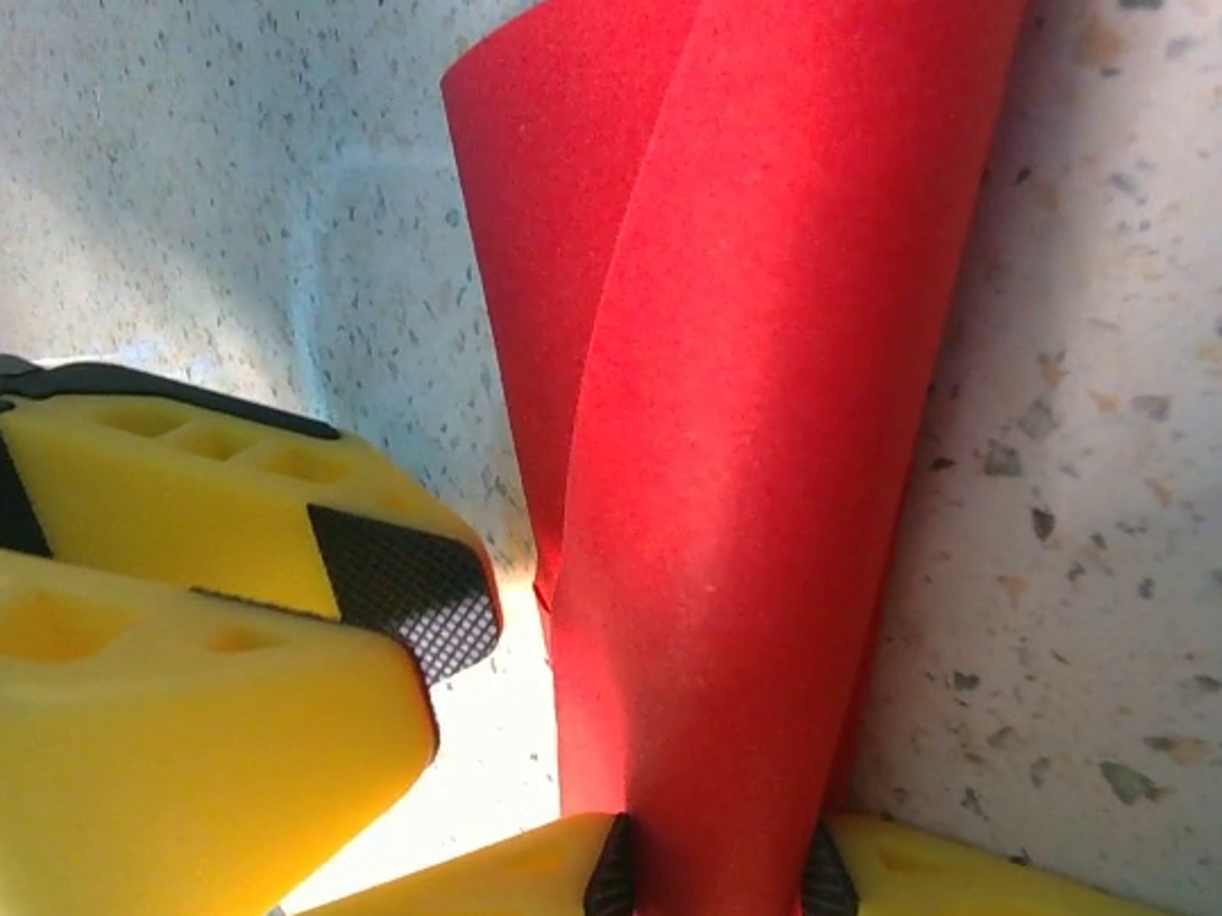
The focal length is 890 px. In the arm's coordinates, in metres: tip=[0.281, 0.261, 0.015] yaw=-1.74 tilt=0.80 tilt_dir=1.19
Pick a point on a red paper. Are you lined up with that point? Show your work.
Red paper: at (719, 168)
Where the gripper would land if lowered vertically: (719, 858)
Gap right in the image ≈ 0.008 m
Gap up in the image ≈ 0.066 m
Image right, in the arm's axes = (cos(yaw), sin(yaw)) = (cos(-1.74), sin(-1.74)) = (-0.168, -0.986)
Image up, in the arm's axes = (-sin(yaw), cos(yaw)) = (0.986, -0.168)
Move = gap right × image right + gap up × image up = 0.008 × (-0.168, -0.986) + 0.066 × (0.986, -0.168) = (0.064, -0.019) m
New position = tip + move = (0.281, 0.261) + (0.064, -0.019) = (0.345, 0.242) m
Length of the move = √(0.064² + (-0.019)²) = 0.067 m
Lined up (within 0.02 m)? 0.067 ≥ 0.02, so no
